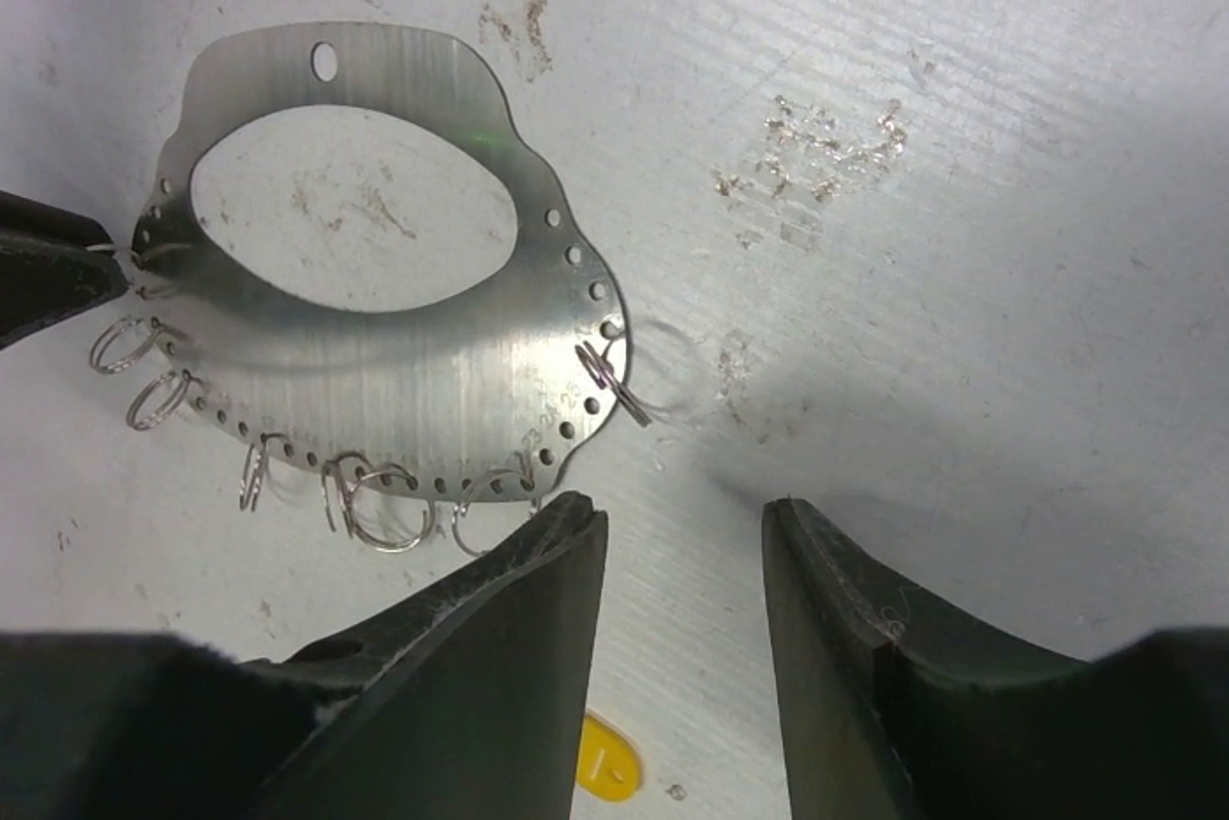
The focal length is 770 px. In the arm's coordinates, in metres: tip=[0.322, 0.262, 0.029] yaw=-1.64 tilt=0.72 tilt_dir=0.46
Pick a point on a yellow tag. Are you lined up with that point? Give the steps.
Yellow tag: at (609, 769)
Going straight down, the gripper lands at: (725, 475)
Gap right in the picture: about -0.032 m
Gap up in the picture: about -0.088 m
Picture right, in the arm's axes = (cos(yaw), sin(yaw)) = (cos(-1.64), sin(-1.64)) = (-0.069, -0.998)
Picture up, in the arm's axes = (-sin(yaw), cos(yaw)) = (0.998, -0.069)
Move = gap right * picture right + gap up * picture up = -0.032 * (-0.069, -0.998) + (-0.088) * (0.998, -0.069) = (-0.086, 0.038) m
New position = tip + move = (0.322, 0.262) + (-0.086, 0.038) = (0.236, 0.300) m
Distance to move = sqrt((-0.086)^2 + 0.038^2) = 0.094 m
Lined up (within 0.02 m)? 0.094 >= 0.02, so no
